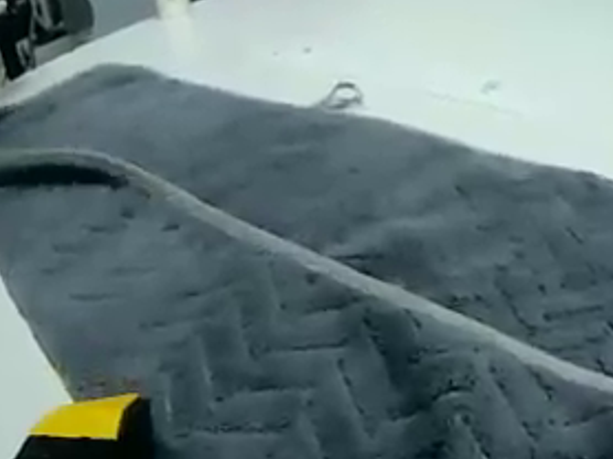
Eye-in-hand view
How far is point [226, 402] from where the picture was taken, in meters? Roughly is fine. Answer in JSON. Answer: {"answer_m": 0.15}
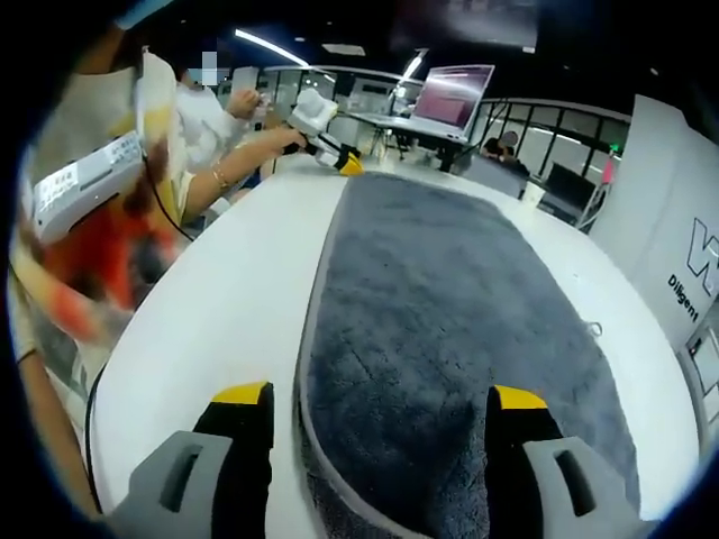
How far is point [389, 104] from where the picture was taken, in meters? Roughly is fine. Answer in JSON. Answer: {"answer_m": 4.24}
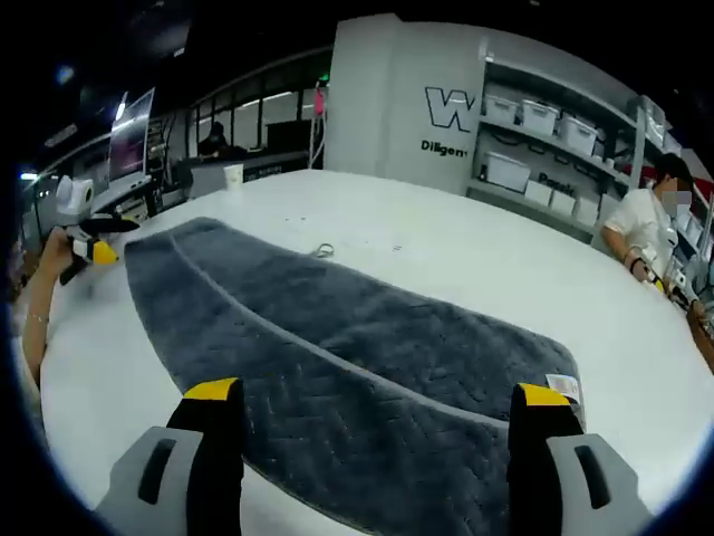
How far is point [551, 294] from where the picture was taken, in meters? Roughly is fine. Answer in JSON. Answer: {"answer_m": 0.30}
